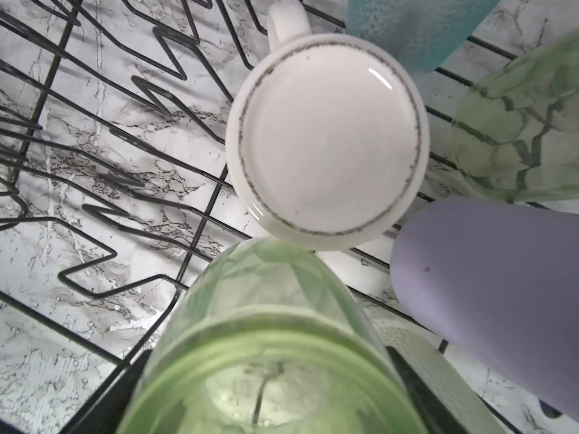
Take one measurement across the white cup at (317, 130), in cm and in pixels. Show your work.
True span ≈ 8.0 cm
Opposite edges: (235, 99), (425, 171)
Apparent span = √((425 - 235)² + (171 - 99)²) = 203 px
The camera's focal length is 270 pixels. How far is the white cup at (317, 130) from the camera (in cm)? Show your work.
Distance from the camera = focal length · true span / apparent span = 270 · 8.0 / 203 = 10.6 cm
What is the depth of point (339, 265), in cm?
21.3
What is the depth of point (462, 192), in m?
0.208
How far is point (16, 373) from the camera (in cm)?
23.3
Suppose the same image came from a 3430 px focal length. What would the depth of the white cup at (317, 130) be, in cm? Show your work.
Distance from the camera = focal length · true span / apparent span = 3430 · 8.0 / 203 = 135.2 cm
